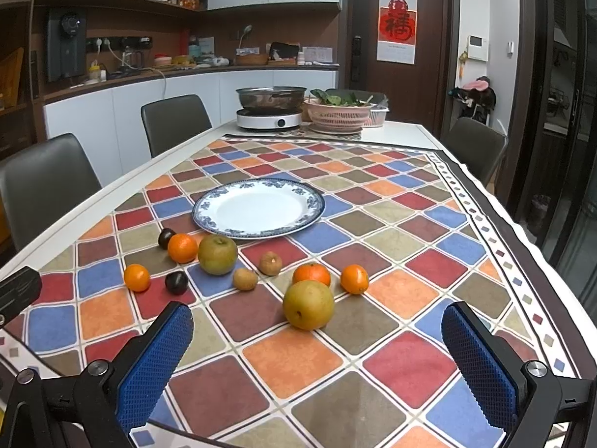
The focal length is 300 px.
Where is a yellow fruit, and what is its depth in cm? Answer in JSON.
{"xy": [308, 304], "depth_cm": 26.2}
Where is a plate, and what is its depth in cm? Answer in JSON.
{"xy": [257, 208], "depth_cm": 50.0}
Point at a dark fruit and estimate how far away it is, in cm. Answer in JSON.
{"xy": [178, 279], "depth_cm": 30.6}
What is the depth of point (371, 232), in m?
0.448
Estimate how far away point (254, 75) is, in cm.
205.8
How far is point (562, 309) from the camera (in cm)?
28.7
